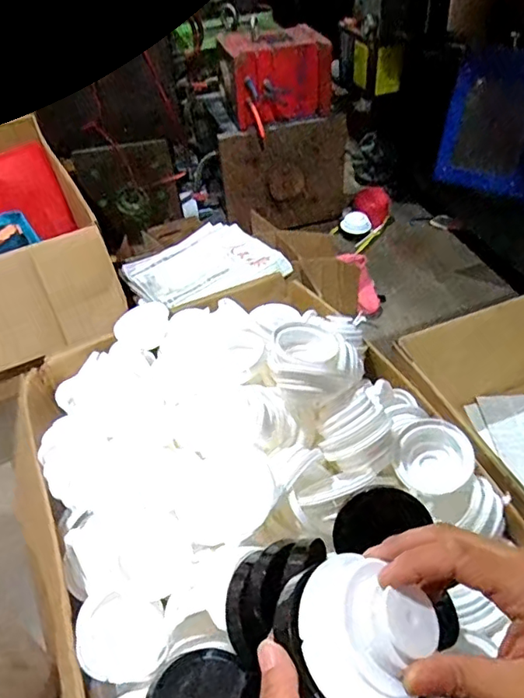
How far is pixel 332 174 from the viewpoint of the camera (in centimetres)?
146.6

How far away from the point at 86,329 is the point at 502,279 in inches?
42.13

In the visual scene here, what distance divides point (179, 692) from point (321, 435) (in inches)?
10.60

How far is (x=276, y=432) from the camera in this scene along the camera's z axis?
1.855 ft

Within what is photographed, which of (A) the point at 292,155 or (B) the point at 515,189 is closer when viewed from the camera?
(B) the point at 515,189

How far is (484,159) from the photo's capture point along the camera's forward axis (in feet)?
4.042

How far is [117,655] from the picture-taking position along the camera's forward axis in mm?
511

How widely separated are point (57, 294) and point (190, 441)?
20.95 inches

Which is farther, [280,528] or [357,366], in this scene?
[357,366]

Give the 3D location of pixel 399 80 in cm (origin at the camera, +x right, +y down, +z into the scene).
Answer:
(36.6, -71.6, 143.5)

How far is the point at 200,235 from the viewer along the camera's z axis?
1.190 metres

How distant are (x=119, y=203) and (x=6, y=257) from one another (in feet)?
1.755

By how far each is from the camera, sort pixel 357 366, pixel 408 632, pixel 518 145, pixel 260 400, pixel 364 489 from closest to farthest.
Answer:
pixel 408 632
pixel 364 489
pixel 260 400
pixel 357 366
pixel 518 145

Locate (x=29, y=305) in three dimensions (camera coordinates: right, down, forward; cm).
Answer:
(-42.5, -7.9, 98.3)

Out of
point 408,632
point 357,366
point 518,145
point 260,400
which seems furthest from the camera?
point 518,145

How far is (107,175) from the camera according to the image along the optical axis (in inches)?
54.96

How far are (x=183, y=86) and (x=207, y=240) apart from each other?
1.729 feet

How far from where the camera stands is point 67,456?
0.651m

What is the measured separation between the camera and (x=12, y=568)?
87.4 cm

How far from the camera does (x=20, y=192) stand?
4.311 feet

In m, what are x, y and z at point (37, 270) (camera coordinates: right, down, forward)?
(-0.407, -0.142, 0.977)

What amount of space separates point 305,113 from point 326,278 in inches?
17.68

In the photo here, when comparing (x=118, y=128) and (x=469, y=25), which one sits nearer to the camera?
(x=469, y=25)
